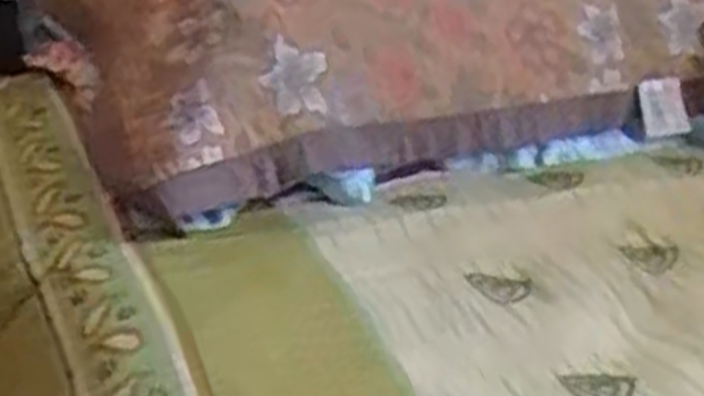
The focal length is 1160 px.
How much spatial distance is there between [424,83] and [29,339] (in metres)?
0.387

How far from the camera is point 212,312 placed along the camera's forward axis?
2.652 feet

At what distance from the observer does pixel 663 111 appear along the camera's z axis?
1.113m

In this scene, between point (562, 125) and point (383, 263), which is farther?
point (562, 125)

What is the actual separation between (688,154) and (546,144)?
14.5cm

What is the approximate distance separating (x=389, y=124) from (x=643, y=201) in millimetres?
233

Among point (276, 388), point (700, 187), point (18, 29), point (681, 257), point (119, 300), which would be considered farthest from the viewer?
point (18, 29)

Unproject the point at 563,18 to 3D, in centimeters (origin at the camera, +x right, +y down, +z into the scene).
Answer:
(20.5, -17.4, 112.9)

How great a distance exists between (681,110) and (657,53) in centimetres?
6.4

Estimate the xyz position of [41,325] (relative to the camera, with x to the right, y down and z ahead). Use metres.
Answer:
(-0.237, 0.097, 0.877)

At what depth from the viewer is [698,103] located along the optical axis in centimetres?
112.3

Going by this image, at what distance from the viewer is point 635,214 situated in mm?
1006

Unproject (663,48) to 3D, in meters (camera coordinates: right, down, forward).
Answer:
(0.290, -0.140, 1.093)

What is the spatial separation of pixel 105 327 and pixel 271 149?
0.663 feet

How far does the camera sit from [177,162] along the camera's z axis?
0.927m

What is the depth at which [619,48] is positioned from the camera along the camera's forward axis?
1.067 m

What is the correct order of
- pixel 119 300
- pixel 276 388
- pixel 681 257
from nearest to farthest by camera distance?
pixel 276 388
pixel 119 300
pixel 681 257

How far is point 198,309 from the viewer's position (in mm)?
805

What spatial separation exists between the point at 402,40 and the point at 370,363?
12.34 inches

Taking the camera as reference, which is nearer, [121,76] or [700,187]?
[121,76]

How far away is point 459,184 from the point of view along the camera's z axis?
1.056 metres

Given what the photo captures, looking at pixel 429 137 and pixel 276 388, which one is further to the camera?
pixel 429 137

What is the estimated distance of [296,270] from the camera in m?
0.849
